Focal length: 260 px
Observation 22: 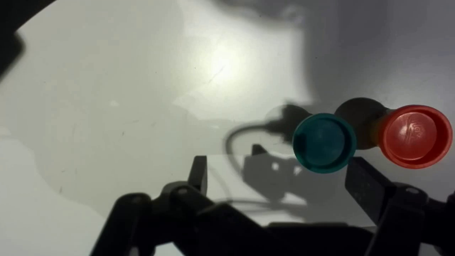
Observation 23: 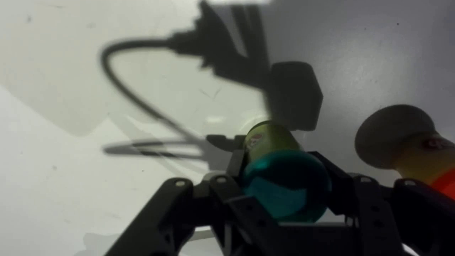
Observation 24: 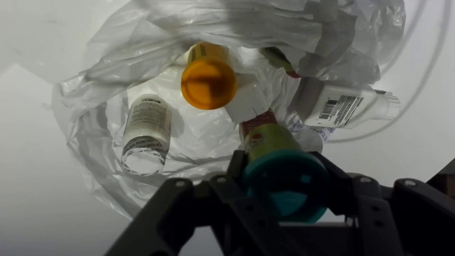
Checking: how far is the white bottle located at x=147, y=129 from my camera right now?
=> ~24.7 cm
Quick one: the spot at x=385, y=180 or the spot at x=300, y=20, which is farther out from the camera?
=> The spot at x=385, y=180
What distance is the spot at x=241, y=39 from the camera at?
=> ~20.5 cm
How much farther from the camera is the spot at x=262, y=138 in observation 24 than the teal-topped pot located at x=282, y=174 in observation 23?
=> 3.0 cm
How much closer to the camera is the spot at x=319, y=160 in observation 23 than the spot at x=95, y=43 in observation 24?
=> 10.2 cm
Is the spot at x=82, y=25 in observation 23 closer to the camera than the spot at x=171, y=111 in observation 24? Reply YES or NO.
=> YES
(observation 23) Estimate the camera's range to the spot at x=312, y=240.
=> ~8.9 cm
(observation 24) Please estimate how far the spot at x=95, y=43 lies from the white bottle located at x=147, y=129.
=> ~9.1 cm
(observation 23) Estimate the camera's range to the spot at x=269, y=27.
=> ~16.0 cm
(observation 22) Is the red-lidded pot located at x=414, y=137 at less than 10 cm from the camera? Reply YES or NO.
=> NO
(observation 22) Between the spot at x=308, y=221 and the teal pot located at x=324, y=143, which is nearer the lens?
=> The teal pot located at x=324, y=143
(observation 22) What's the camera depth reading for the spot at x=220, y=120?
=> ~28.5 cm
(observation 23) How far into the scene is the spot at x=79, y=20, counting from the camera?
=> ~16.5 cm
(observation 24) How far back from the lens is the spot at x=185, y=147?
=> ~33.9 cm
